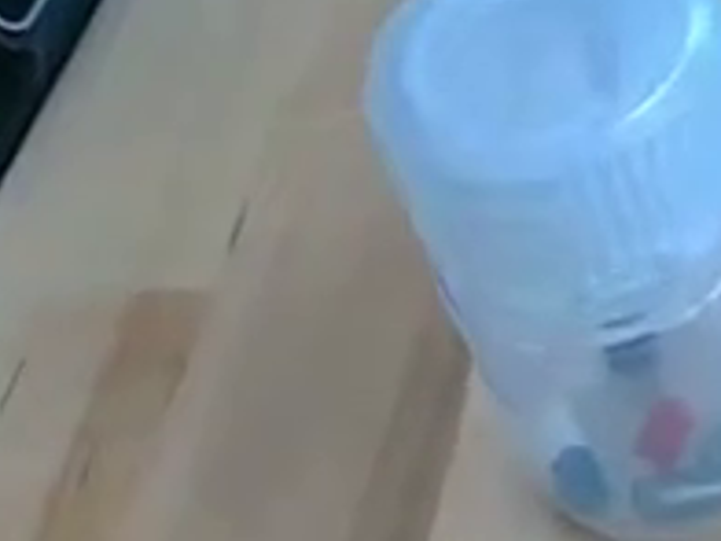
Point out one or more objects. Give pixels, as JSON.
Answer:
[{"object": "clear medicine bottle", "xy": [594, 222]}]

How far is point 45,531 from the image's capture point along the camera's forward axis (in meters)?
0.163

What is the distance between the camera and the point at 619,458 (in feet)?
0.387

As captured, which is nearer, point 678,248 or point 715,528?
point 678,248

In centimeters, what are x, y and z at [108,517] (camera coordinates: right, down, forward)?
(-3.2, 3.2, 16.0)

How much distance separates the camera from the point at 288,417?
160 mm

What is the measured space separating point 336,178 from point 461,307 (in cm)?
7.9

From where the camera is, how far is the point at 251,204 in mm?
190

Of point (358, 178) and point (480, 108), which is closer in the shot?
point (480, 108)

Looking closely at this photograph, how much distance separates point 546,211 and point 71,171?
0.434 ft

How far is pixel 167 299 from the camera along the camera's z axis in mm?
183

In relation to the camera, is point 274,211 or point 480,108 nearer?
point 480,108

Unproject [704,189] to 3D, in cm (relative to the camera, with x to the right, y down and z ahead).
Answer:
(2.8, -0.7, 9.6)

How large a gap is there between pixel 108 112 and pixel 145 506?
0.083 meters

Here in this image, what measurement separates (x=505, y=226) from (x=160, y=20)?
0.148m

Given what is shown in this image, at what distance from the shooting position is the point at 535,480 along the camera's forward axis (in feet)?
0.453

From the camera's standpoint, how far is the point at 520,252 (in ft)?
0.322

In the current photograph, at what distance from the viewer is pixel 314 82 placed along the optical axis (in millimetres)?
204
